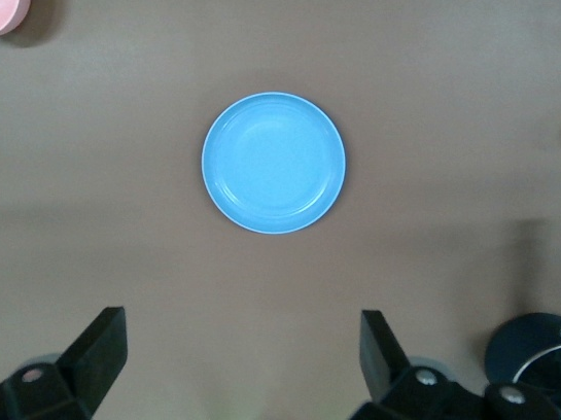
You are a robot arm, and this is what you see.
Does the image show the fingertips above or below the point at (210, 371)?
Above.

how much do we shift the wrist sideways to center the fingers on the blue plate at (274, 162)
Right 0.016 metres.

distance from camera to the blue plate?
0.575 metres.

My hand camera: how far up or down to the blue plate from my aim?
Up 0.030 metres.

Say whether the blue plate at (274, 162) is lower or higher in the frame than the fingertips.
Higher.

